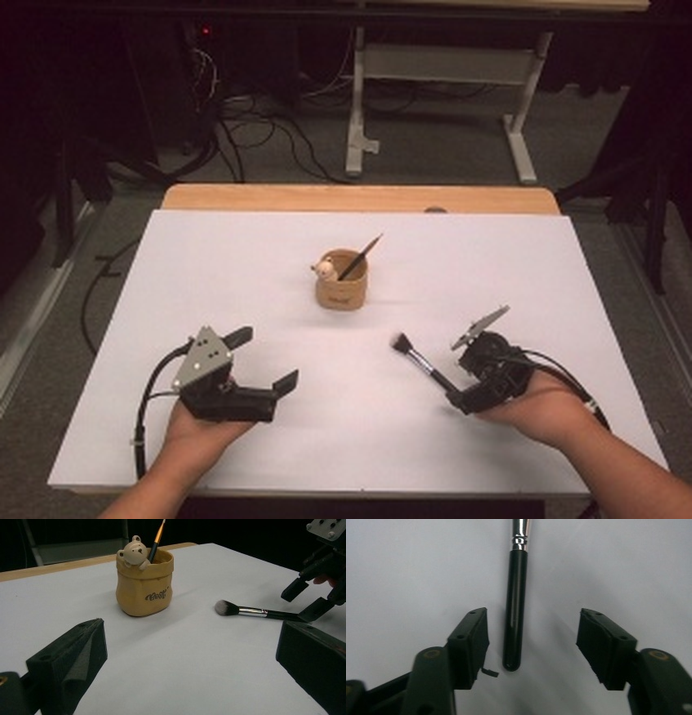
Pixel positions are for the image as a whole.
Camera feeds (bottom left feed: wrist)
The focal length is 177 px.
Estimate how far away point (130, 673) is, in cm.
18.1
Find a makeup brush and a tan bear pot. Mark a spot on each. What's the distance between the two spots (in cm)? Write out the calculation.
Makeup brush: at (261, 612), depth ≈ 28.0 cm
Tan bear pot: at (143, 580), depth ≈ 22.5 cm
Gap across the image ≈ 18.2 cm
Depth gap = 28.0 - 22.5 = 5.5 cm
Straight-line distance = √(gap across the image² + depth gap²) = √(18.2² + 5.5²) = 19.0 cm
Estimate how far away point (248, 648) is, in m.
0.227
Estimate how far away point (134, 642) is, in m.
0.216
